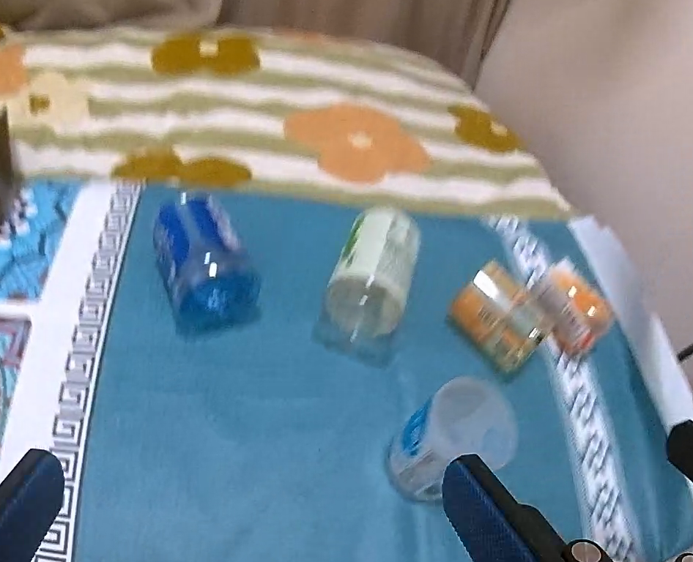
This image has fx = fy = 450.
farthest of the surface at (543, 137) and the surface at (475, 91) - the surface at (475, 91)
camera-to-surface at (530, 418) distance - 36.3 cm
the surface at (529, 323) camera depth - 35.1 cm
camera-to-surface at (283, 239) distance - 41.3 cm
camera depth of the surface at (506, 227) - 53.5 cm
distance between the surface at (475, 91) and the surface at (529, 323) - 136.9 cm
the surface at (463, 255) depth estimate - 46.9 cm
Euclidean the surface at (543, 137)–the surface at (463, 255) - 95.1 cm
